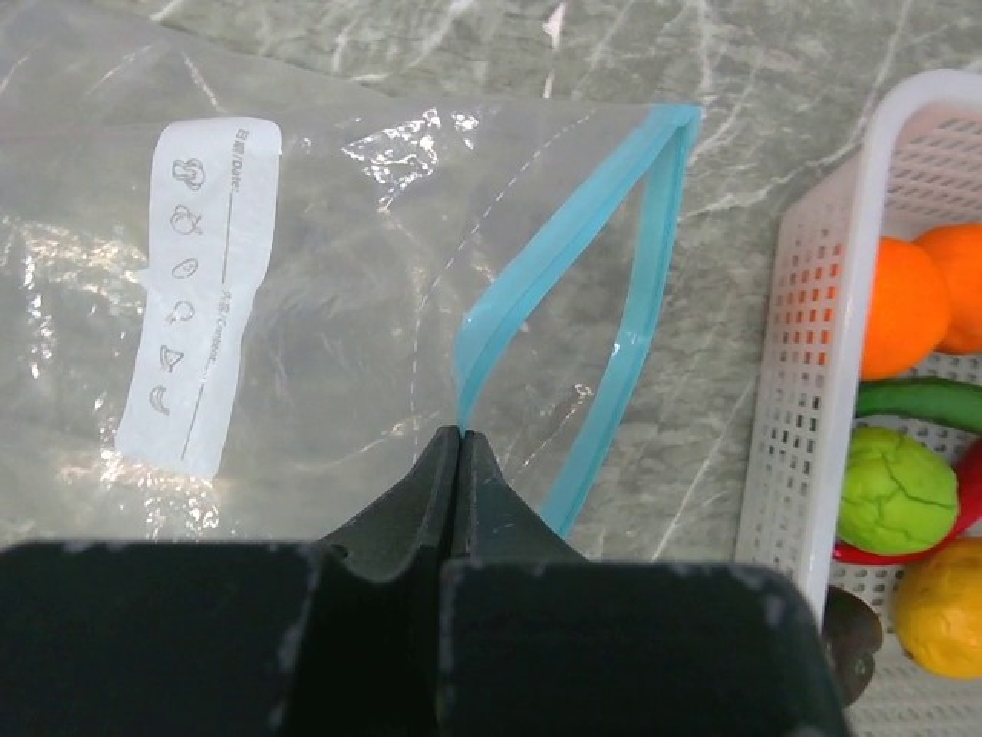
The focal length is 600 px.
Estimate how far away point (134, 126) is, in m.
0.280
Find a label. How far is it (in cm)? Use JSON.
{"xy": [217, 168], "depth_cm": 28.9}
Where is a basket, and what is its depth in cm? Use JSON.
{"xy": [912, 180], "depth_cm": 31.9}
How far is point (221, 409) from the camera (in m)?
0.299
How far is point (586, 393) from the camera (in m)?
0.339
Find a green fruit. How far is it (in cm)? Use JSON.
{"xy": [898, 510], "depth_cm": 30.9}
